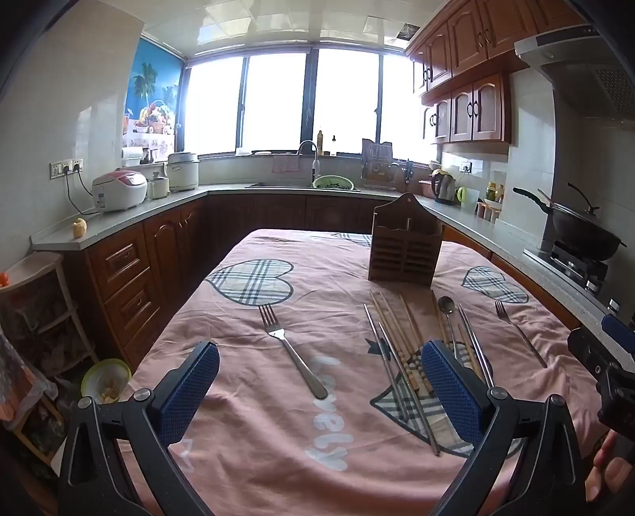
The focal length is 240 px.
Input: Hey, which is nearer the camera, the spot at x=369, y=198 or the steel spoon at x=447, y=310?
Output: The steel spoon at x=447, y=310
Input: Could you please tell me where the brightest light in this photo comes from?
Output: The windows at the back
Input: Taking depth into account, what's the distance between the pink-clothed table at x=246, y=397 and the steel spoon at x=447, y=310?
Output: 13.4 in
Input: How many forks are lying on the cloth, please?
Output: There are two forks lying on the cloth.
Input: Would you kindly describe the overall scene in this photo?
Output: This is a wide-angle view of a kitchen with reddish-brown wooden cabinets and counters along the walls. In the foreground, utensils and a slatted brown holder rest on a pink cloth with heart patterns, and gripper jaws with blue pads reach in from the bottom. A black pan sits on the stove to the right.
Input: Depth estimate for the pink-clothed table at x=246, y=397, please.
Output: 9.0 in
